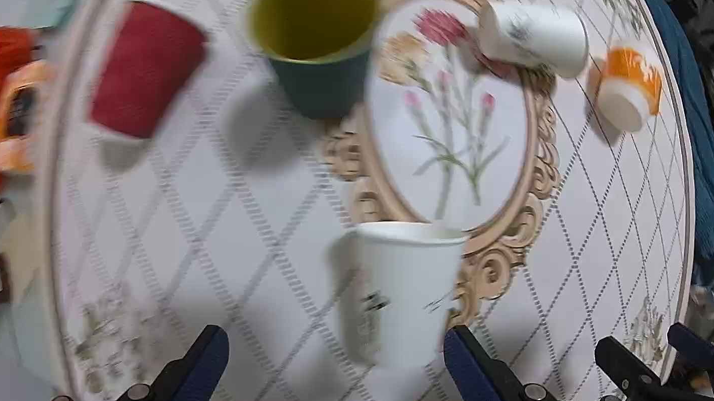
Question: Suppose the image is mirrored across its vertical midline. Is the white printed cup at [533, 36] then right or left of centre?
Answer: left

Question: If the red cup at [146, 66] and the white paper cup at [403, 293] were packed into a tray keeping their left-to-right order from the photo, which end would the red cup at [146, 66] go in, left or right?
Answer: left

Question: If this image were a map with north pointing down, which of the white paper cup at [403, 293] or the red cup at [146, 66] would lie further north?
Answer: the white paper cup

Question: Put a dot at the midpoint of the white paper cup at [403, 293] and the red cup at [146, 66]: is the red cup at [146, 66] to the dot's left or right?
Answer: left

